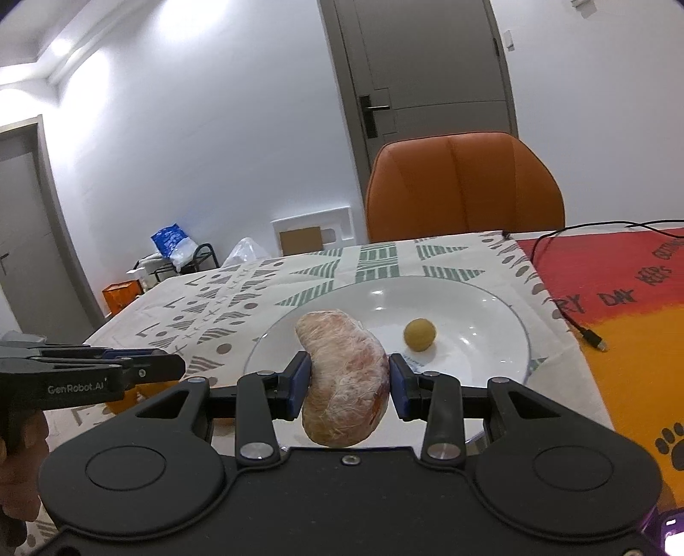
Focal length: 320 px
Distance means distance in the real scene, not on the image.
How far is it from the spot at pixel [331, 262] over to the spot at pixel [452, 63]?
144.2 cm.
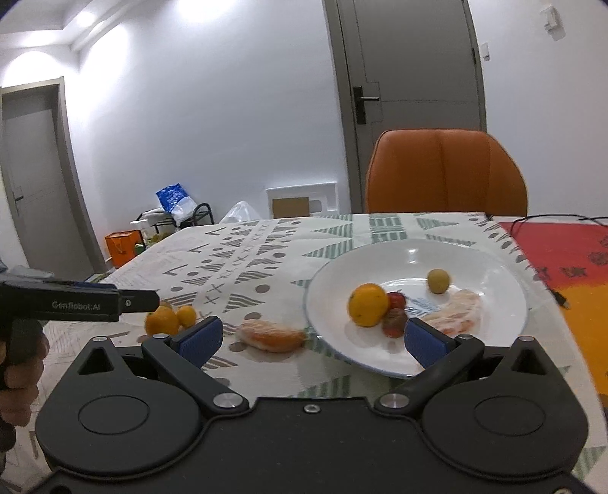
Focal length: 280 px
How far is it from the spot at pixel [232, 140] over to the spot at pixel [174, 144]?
49.0 cm.
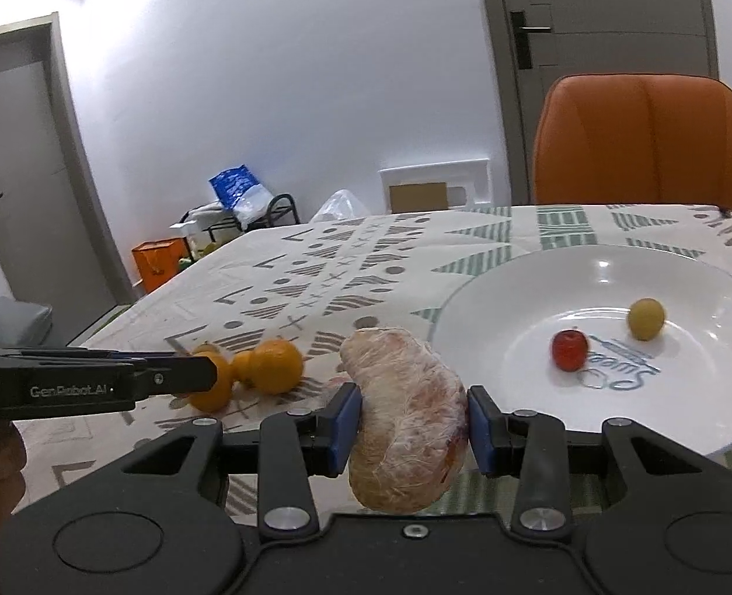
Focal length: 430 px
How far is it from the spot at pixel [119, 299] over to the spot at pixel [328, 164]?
179.3 cm.
